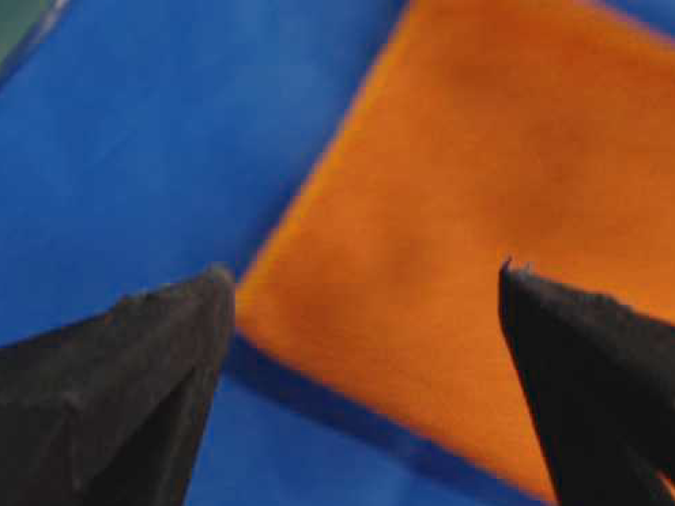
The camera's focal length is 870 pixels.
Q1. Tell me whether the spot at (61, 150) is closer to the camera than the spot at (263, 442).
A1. No

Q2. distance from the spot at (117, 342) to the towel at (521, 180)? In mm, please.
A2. 170 millimeters

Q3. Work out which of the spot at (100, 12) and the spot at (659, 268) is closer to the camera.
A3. The spot at (659, 268)

